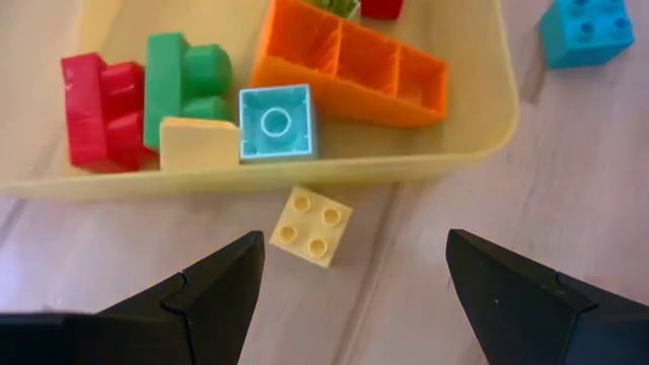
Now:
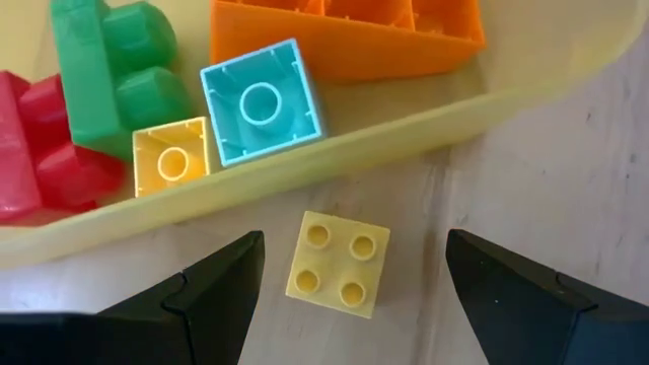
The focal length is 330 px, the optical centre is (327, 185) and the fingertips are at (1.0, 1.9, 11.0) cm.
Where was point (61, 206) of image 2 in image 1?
[117, 159]
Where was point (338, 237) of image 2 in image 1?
[314, 207]
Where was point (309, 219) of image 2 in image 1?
[296, 191]
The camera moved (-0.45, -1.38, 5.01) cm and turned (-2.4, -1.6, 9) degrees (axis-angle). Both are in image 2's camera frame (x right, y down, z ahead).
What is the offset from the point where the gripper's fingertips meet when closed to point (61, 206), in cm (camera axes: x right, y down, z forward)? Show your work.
In image 1: (117, 159)
Lens distortion: small
With the camera's turn undone = (117, 159) rotated by (2.4, 1.6, -9) degrees = (127, 178)
Parallax in x = 127 - 61 = 66 px
Pixels from centre = 127 - 327 = -200 px
Depth = (focal length * move right - pixels from centre * move ahead) / parallax = (330 * (-0.45) - (-200) * 5.01) / 66 = (-148.5 - (-1002)) / 66 = 853.5 / 66 = 12.9 cm
Right of the camera ≈ -10.6 cm
Down from the camera ≈ 0.8 cm
Offset = (right, down, depth) - fingertips = (-10.6, 0.8, 12.9) - (1.0, 1.9, 11.0) = (-11.6, -1.1, 1.9) cm
Between the fingers? no
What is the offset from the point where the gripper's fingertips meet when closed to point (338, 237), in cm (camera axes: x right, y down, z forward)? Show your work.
In image 1: (314, 207)
Lens distortion: small
With the camera's turn undone = (314, 207) rotated by (2.4, 1.6, -9) degrees = (326, 194)
Parallax in y = 194 - 237 = -43 px
Pixels from centre = 194 - 185 = 9 px
Depth = (focal length * move down - pixels from centre * move ahead) / parallax = (330 * (-1.38) - 9 * 5.01) / (-43) = (-455.4 - 45.09) / (-43) = -500.49 / (-43) = 11.6 cm
Right of the camera = (x - centre x) * depth / focal length = (338 - 327) * 11.6 / 330 = 0.4 cm
Down from the camera = (y - centre y) * depth / focal length = (237 - 185) * 11.6 / 330 = 1.8 cm
Offset = (right, down, depth) - fingertips = (0.4, 1.8, 11.6) - (1.0, 1.9, 11.0) = (-0.6, -0.1, 0.6) cm
Between the fingers? maybe
